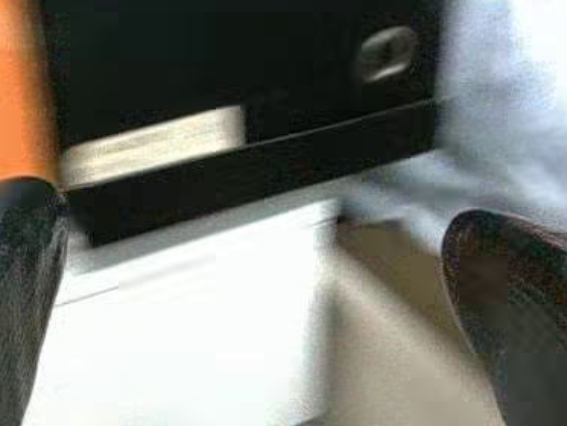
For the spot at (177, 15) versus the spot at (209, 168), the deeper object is the spot at (209, 168).
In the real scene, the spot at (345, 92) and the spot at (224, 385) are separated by 20.2 cm, point to point.
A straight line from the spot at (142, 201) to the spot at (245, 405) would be 19.1 cm long.
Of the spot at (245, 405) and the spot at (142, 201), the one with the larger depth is the spot at (245, 405).
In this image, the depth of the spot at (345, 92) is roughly 32.6 cm.
